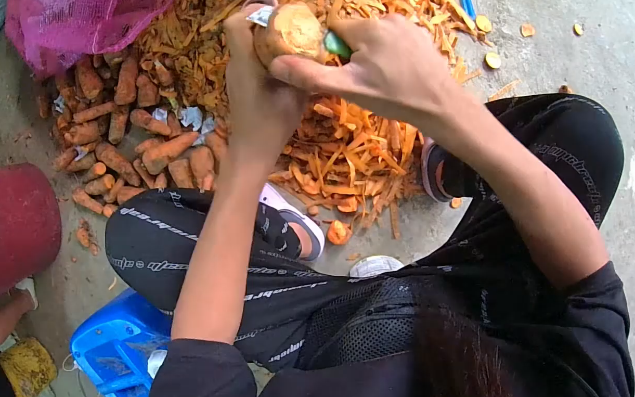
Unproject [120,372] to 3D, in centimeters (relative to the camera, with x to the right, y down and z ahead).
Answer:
(-39.0, 33.8, 47.8)

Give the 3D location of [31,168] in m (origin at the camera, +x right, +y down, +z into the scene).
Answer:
(-0.930, -0.144, 0.743)

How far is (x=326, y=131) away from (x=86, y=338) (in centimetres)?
60.5

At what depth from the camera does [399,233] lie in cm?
70.9

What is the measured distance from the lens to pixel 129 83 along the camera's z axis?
2.003 feet

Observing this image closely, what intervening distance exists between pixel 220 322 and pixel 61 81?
772mm

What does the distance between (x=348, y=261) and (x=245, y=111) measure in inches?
21.41

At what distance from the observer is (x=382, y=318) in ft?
0.97

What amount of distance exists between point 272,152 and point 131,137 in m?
0.65

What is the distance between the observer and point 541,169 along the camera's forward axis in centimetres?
20.3

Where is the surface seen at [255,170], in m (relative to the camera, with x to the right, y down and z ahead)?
(-0.051, -0.024, 0.263)

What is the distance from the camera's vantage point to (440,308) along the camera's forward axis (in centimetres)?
28.6

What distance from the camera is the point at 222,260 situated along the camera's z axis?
0.896ft

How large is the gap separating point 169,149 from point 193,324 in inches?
19.81

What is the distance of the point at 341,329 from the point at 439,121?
0.743 ft

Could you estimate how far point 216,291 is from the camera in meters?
0.27

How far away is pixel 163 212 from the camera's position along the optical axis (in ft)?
1.04

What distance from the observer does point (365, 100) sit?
8.17 inches
